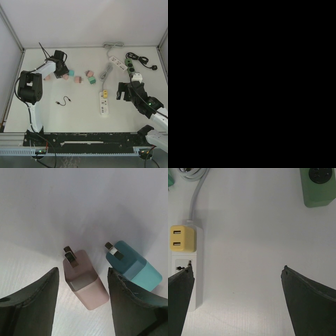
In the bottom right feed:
### Tell me the distance from the viewpoint to the strip near <198, 273>. A rough figure will do. Tell me briefly.
28 centimeters from the camera.

### Give the lateral move that would center the gripper on the strip near <198, 273>. A rough figure will do. Tell me briefly.
7 centimeters left to line up with the strip near <198, 273>.

